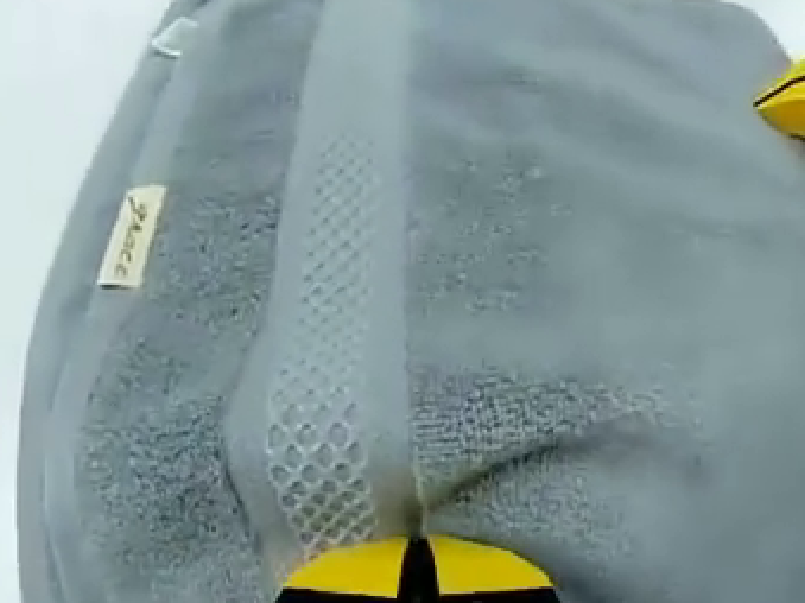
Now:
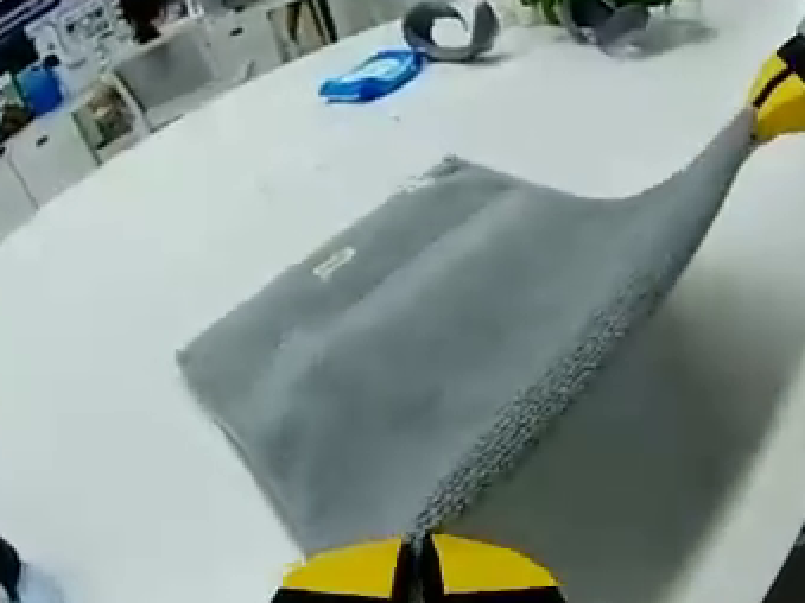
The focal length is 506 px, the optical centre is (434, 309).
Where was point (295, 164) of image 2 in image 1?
out of view
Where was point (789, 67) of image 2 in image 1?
moved
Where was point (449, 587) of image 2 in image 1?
on the gripper
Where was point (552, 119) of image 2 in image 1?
out of view
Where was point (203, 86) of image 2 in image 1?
out of view
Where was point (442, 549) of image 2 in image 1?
on the gripper
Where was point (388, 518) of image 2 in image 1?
out of view
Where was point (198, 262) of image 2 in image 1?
[124, 17]
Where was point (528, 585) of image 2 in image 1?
on the gripper
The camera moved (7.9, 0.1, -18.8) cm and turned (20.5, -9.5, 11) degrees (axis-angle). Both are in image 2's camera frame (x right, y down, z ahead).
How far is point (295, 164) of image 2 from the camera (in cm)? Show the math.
In image 1: out of view, so can't triangulate
Depth by eye ≈ 60.9 cm
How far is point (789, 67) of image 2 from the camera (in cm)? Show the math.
In image 1: it moved, so can't triangulate
Depth by eye ≈ 20.4 cm
